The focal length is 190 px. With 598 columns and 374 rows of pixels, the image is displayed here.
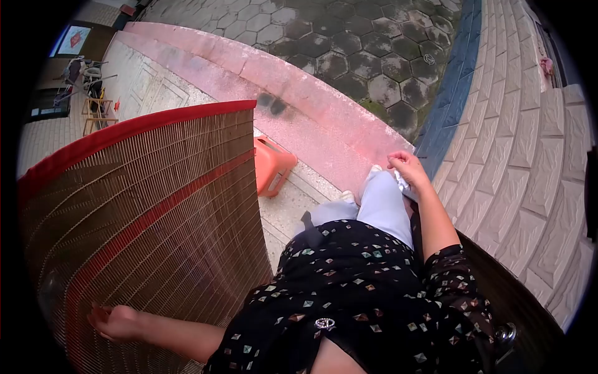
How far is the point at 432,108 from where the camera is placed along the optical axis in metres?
1.110

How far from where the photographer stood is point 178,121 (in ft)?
1.048

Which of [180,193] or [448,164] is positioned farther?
[448,164]

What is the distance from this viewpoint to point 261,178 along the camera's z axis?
2.880 feet

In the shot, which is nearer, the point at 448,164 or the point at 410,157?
the point at 410,157

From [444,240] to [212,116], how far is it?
0.596m

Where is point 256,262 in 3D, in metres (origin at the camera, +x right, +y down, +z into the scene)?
(-0.238, 0.303, 0.802)

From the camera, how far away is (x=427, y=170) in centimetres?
86.5

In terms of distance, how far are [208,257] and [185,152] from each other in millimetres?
308

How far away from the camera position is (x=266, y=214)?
1.272 m

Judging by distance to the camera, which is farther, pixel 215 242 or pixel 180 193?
pixel 215 242

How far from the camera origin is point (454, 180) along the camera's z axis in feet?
1.896

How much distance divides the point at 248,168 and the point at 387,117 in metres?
1.138

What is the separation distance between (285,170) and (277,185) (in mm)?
106

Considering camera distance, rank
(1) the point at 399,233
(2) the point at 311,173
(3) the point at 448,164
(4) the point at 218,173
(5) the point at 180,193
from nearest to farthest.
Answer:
(5) the point at 180,193
(1) the point at 399,233
(4) the point at 218,173
(3) the point at 448,164
(2) the point at 311,173

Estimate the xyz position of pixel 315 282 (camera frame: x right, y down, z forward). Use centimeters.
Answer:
(0.8, 10.5, 21.3)

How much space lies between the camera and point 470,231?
392 millimetres

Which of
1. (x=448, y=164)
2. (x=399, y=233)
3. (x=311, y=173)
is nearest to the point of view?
(x=399, y=233)

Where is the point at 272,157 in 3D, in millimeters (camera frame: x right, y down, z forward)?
(-179, -183, 929)

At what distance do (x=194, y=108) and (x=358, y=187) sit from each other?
990 millimetres

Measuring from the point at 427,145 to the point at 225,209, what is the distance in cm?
112.5

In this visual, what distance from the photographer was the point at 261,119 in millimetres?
1178

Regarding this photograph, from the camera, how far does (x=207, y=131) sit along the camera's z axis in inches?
16.66
